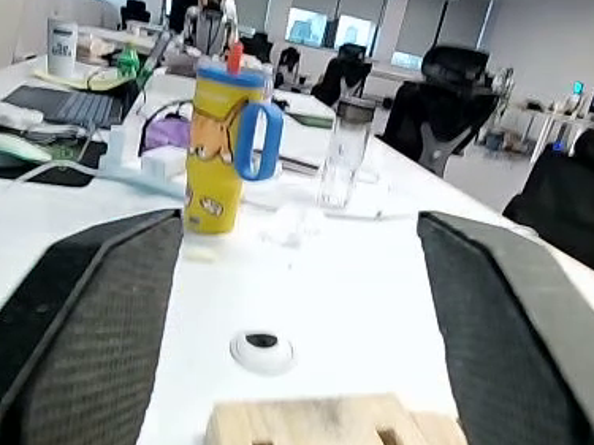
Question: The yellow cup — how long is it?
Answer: Around 207 millimetres, longest side.

